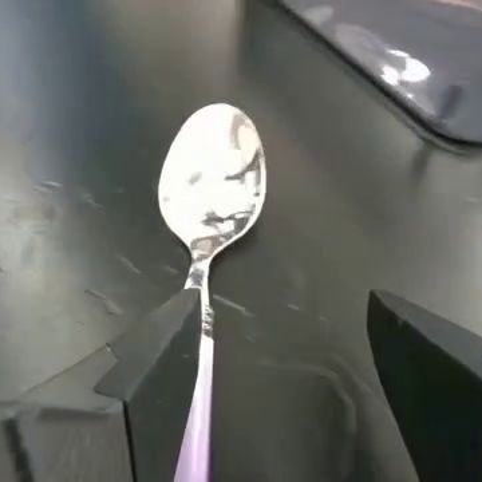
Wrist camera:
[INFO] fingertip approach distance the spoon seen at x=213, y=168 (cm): 5.1
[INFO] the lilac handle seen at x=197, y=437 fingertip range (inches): 1.5
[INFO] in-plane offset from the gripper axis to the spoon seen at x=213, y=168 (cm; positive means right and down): [-2.4, -2.6]
